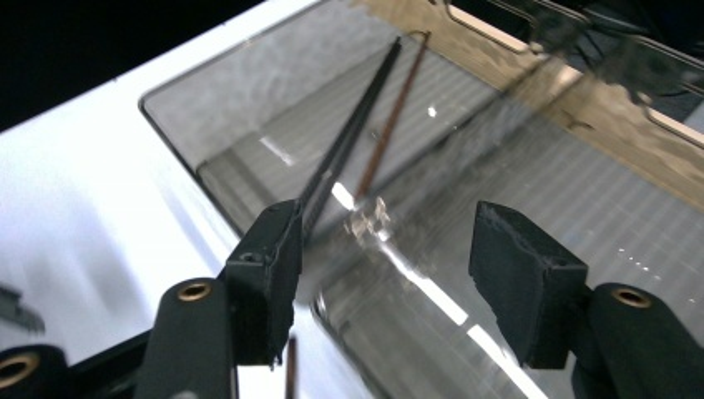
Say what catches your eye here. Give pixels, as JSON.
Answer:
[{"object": "clear plastic bins", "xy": [517, 158]}]

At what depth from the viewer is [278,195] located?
0.890 feet

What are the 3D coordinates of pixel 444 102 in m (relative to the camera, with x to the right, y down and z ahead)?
(0.079, -0.083, 0.308)

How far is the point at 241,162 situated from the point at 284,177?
40 mm

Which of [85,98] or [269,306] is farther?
[85,98]

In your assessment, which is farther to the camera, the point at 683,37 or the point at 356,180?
the point at 683,37

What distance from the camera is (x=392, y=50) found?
1.128ft

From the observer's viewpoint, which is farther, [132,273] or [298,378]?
[132,273]

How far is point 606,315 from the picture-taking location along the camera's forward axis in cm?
6.1

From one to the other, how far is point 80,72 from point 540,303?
1.676ft

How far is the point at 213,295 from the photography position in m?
0.065

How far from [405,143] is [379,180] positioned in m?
0.041

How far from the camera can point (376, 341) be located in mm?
212

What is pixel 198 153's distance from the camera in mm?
281

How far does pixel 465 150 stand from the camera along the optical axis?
0.725 ft

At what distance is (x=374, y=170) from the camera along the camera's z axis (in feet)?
0.904

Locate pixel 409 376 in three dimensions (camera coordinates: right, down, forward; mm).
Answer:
(32, 99, 201)

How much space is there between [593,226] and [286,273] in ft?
0.775
